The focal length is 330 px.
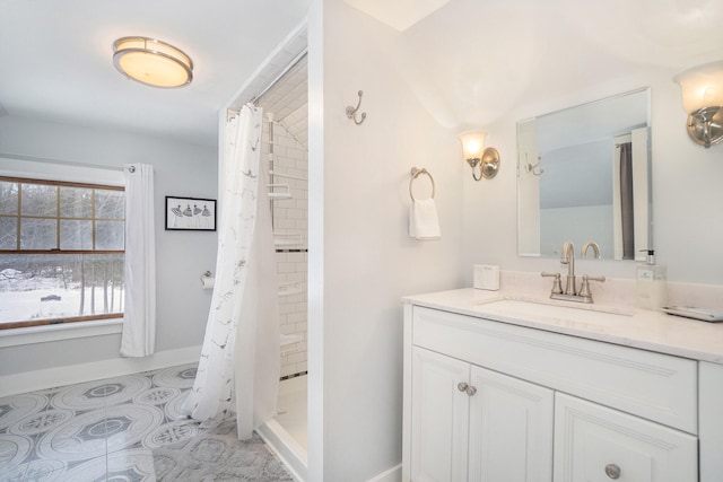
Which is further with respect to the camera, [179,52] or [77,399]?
[77,399]

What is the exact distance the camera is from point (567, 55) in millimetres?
1500

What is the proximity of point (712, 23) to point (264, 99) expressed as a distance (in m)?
2.37

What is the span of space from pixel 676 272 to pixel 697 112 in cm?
61

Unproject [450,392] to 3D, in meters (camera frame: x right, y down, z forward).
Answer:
(0.37, 0.63, 1.37)

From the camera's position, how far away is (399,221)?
5.62ft

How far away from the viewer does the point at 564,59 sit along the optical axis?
4.99ft

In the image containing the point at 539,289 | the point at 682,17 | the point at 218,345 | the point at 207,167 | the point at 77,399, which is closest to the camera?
the point at 682,17

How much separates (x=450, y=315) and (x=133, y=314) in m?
3.15

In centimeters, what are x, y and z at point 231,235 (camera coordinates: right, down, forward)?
(-89, -4, 222)

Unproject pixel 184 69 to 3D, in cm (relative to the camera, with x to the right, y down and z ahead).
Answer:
(-104, -101, 192)

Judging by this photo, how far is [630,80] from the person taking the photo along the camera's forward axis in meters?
1.42

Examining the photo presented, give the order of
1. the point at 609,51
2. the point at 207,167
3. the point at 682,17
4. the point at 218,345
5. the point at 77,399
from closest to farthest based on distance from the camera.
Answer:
the point at 682,17 < the point at 609,51 < the point at 218,345 < the point at 77,399 < the point at 207,167

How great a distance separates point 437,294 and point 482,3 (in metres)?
1.37

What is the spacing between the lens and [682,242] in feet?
4.24

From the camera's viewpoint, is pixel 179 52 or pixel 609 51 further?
pixel 179 52

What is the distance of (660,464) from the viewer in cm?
85

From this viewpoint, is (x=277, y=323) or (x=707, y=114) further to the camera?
(x=277, y=323)

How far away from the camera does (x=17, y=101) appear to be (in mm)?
2490

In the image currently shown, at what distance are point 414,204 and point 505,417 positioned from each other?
101 cm

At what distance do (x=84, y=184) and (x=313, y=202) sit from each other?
9.91 ft

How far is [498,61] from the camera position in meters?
1.66

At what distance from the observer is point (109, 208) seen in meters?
3.30
